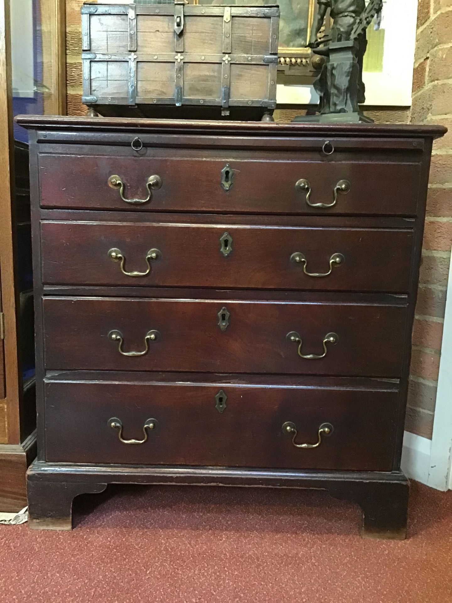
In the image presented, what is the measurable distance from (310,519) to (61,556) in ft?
2.25

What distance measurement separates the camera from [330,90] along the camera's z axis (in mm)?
1297

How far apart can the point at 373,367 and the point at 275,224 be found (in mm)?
450

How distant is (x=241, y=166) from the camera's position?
1.09m

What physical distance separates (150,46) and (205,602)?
137cm

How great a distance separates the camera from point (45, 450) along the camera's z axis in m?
1.22

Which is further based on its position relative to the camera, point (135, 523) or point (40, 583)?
point (135, 523)

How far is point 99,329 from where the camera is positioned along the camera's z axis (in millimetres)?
1165

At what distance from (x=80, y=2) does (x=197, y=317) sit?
123 cm

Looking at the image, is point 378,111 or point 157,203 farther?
point 378,111

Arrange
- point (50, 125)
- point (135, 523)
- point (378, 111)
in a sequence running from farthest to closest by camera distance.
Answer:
1. point (378, 111)
2. point (135, 523)
3. point (50, 125)

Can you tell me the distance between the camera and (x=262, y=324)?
3.80ft

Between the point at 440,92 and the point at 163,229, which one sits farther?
the point at 440,92

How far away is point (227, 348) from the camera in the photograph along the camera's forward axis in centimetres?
117

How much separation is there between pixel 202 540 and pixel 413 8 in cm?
179

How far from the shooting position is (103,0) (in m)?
1.59

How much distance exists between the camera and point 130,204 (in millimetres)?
1111

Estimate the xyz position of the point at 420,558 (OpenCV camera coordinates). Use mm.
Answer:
(510, 672, 1188)

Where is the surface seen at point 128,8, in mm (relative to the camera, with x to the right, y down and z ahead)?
(-250, -751, 1162)

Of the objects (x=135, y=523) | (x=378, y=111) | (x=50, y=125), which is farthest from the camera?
(x=378, y=111)

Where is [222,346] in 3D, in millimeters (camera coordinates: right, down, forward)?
(-9, 117, 1172)

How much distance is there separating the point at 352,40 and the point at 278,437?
1102 mm

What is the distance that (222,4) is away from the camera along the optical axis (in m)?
1.46
